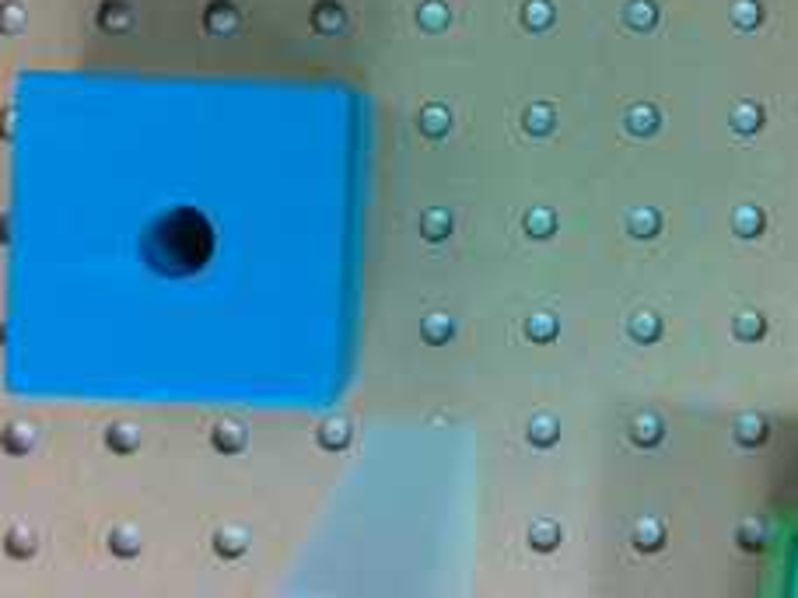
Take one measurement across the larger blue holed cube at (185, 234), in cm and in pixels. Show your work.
Actual size ≈ 6.7 cm
Endpoints: (179, 397), (192, 83)
Size in pixels = √((192 − 179)² + (397 − 83)²) = 314 px
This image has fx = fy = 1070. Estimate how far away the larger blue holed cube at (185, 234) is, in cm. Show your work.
Depth = focal length × actual size ÷ size in pixels = 1070 × 6.7 ÷ 314 = 22.8 cm
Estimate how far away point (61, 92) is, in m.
0.23
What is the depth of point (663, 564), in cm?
6.4
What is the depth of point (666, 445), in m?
0.06
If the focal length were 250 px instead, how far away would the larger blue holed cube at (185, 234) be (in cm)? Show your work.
Depth = focal length × actual size ÷ size in pixels = 250 × 6.7 ÷ 314 = 5.3 cm
